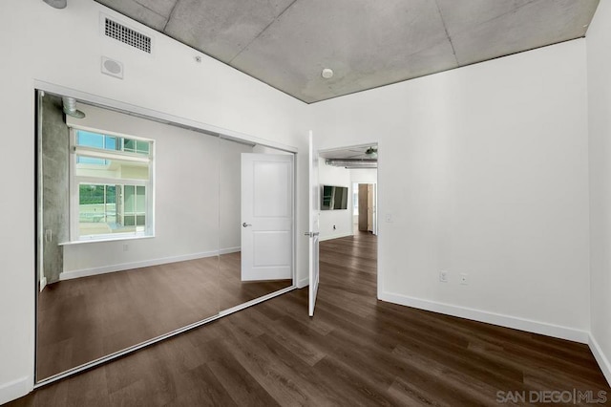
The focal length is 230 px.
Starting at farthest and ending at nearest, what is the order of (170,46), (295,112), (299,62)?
(295,112)
(299,62)
(170,46)

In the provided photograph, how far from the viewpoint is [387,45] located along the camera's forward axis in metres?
2.36

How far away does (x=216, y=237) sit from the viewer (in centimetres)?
407

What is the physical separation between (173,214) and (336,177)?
250 inches

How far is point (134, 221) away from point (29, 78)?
148 cm

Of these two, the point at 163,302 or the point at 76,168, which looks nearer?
the point at 76,168

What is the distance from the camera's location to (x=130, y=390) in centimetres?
164

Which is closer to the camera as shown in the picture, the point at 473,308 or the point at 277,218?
the point at 473,308

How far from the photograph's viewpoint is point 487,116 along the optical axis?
2.59 meters

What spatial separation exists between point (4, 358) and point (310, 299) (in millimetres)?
2336

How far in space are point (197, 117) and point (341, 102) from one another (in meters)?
2.12

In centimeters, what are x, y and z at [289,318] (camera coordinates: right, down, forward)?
(-18, 135, 268)

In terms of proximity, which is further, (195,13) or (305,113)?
(305,113)

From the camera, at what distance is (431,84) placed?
287 centimetres

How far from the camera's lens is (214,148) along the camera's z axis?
3588mm

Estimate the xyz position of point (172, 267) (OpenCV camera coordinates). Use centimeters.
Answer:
(-196, 95, 337)

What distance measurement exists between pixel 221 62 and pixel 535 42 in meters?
3.30

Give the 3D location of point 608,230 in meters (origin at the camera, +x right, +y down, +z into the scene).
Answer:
(2.37, 0.21, 1.79)

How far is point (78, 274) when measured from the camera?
88.9 inches

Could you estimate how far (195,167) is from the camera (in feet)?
11.8

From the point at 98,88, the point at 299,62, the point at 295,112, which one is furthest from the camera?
the point at 295,112

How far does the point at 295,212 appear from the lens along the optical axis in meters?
3.67

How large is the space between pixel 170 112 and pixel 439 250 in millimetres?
3414
